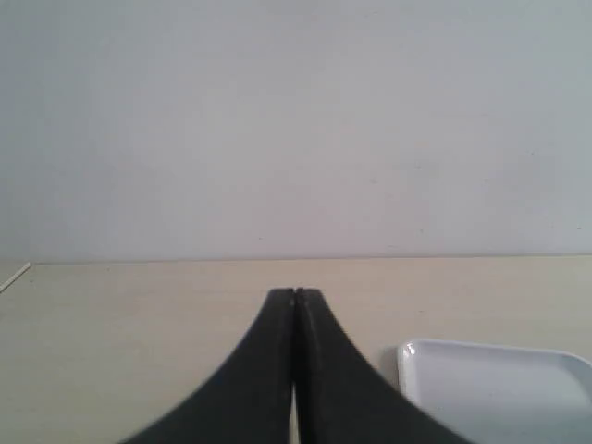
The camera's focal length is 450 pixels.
Query: In this picture, how far from the camera is the tray at (491, 388)?
A. 327.2 cm
B. 167.6 cm
C. 44.0 cm
D. 85.8 cm
Result: C
Query: Depth estimate for the surface at (166, 66), please.
A. 59.4 cm
B. 28.8 cm
Result: A
Query: What is the distance between the camera and the surface at (212, 182)?
A. 142.4 cm
B. 30.7 cm
C. 14.2 cm
D. 66.1 cm
Result: D
Query: What's the z-distance of the surface at (189, 102) from the camera?
A. 61.4 cm
B. 40.0 cm
Result: A
Query: So how far is the surface at (244, 73) from the tray at (491, 388)?
A. 27.0 cm
B. 133.4 cm
C. 78.3 cm
D. 45.9 cm
Result: D
